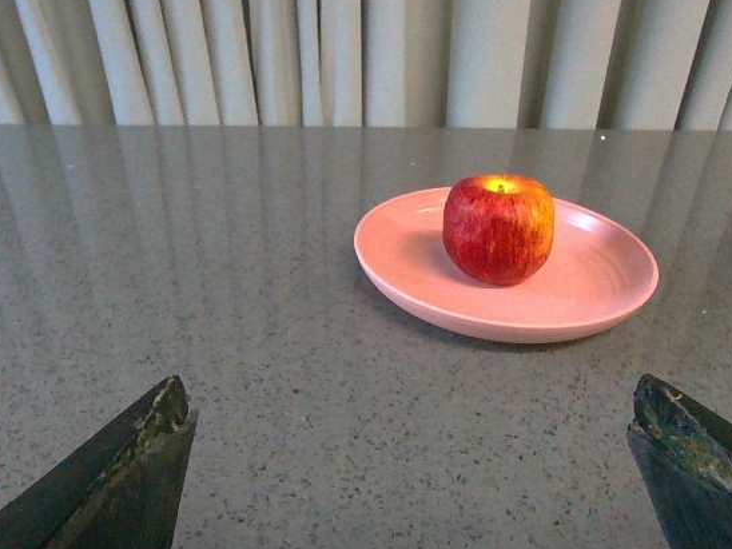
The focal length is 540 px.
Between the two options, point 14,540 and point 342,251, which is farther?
point 342,251

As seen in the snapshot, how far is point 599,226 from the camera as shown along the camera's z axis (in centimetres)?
39.5

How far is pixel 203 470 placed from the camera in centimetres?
22.6

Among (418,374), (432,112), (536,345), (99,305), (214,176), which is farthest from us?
(432,112)

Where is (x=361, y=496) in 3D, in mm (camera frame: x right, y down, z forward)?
(-2, 90, 217)

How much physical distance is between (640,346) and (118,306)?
31.6 cm

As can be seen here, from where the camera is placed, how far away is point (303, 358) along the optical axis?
0.293m

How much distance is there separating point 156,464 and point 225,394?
0.188 meters

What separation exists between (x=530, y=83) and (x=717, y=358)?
1.698ft

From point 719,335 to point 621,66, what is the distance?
0.512 meters

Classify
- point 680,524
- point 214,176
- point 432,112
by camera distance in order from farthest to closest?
point 432,112 → point 214,176 → point 680,524

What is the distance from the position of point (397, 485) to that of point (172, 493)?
147 mm

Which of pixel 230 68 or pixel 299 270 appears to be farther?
pixel 230 68

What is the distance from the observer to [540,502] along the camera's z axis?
8.50 inches

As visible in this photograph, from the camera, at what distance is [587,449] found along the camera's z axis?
0.789ft

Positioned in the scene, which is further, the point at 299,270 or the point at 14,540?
the point at 299,270

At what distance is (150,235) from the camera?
42.2 cm

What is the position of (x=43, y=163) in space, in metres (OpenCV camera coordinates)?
(-0.357, -0.123, 0.576)

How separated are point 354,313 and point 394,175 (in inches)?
10.31

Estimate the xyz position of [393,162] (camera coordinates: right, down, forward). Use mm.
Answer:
(30, -125, 593)

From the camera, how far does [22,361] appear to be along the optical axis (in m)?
0.285

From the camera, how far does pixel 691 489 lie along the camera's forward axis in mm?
84

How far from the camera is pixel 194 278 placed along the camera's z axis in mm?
366
